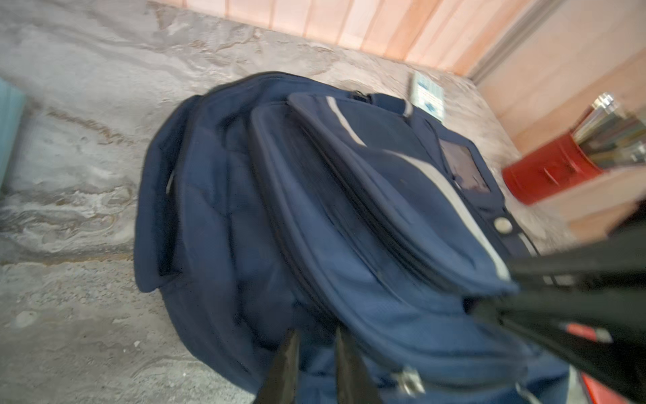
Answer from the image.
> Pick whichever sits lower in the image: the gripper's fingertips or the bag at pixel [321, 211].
the gripper's fingertips
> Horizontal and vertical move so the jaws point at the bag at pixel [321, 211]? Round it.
0.00 m right, 0.03 m up
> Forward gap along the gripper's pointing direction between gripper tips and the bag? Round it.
approximately 0.04 m
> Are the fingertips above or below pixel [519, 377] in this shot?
above
